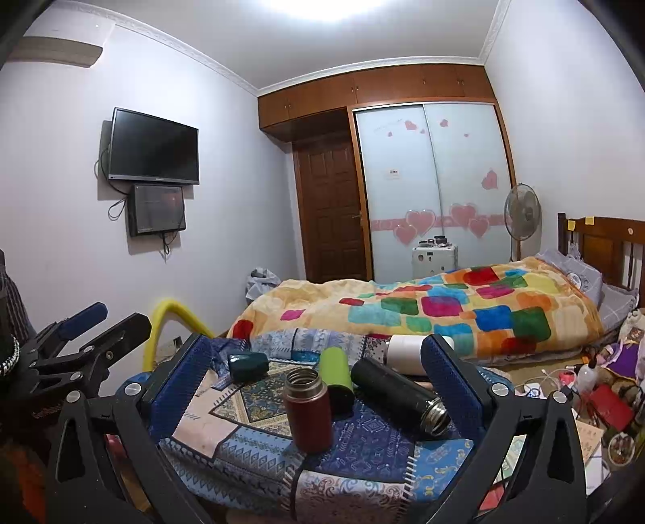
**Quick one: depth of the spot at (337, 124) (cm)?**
About 250.4 cm

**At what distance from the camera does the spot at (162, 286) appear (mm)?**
About 1310 mm

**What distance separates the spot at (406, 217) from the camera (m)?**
About 2.142 m

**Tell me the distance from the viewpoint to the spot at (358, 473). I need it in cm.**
About 23.6 cm

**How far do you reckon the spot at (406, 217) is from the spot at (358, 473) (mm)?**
About 2180 mm

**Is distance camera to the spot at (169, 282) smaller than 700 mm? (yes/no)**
No

